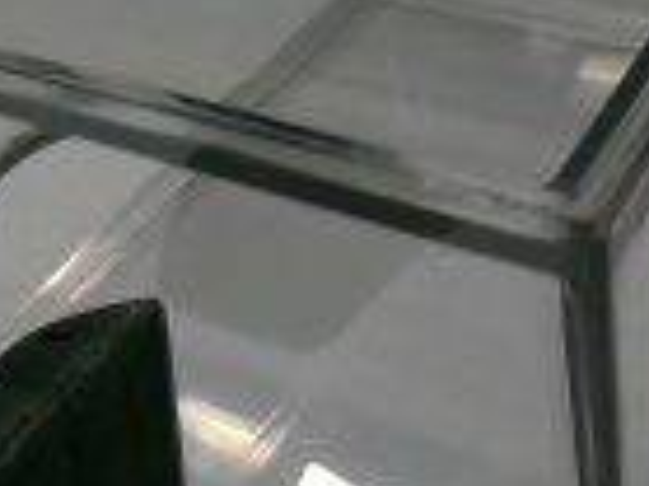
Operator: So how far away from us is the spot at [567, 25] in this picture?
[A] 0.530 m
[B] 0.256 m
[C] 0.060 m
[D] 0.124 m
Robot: [B]
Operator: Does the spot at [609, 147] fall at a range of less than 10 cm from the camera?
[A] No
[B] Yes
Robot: [B]
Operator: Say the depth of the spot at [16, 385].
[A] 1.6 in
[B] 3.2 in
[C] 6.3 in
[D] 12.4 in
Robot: [B]
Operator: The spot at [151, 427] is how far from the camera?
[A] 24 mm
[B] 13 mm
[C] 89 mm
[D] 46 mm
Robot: [C]
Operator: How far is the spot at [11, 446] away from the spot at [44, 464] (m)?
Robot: 0.003 m
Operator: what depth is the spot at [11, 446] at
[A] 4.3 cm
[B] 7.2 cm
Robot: [B]
